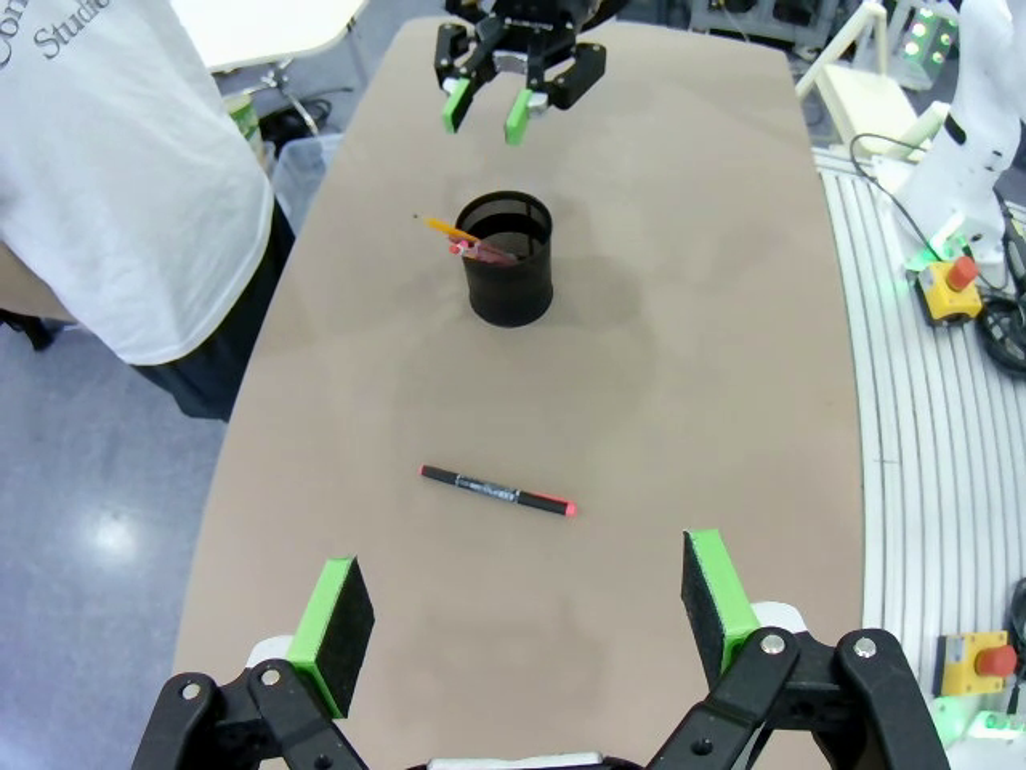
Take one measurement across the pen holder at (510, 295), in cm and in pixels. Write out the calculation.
Actual size ≈ 12.4 cm
Edge pixels: (498, 193), (522, 324)
Apparent size = √((522 - 498)² + (324 - 193)²) = 133 px
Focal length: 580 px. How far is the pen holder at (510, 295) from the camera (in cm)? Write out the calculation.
Depth = focal length × actual size / apparent size = 580 × 12.4 / 133 = 54.1 cm
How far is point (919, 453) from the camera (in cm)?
60.6
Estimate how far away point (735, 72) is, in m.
0.696
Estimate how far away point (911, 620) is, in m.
0.529
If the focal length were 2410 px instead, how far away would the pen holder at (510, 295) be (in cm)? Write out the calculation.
Depth = focal length × actual size / apparent size = 2410 × 12.4 / 133 = 224.7 cm
